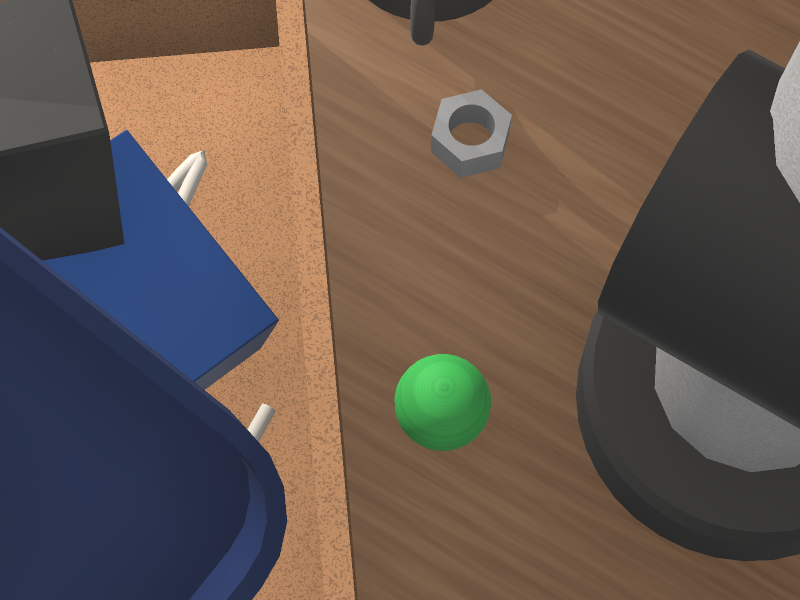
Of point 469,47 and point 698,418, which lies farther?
point 469,47

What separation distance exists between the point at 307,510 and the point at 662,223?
8.98 inches

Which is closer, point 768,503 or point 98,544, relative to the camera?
point 98,544

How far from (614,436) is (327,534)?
23.0 centimetres

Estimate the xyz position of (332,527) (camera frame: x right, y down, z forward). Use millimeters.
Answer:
(-19, 64, 482)

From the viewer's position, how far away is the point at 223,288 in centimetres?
69.1

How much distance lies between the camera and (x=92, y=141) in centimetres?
60.2

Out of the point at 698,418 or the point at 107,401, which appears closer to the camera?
the point at 107,401

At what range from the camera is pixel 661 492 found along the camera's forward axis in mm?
676

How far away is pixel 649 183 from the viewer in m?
0.77

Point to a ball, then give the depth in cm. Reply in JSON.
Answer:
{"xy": [442, 402], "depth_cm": 68.6}

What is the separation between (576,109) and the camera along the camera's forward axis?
30.71 inches

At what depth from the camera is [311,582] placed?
69.5 centimetres

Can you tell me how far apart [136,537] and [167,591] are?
0.02 m

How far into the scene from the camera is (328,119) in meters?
0.78

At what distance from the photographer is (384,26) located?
0.80m

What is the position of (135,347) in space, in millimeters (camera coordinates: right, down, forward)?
(-86, 16, 561)

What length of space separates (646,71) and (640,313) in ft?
0.80
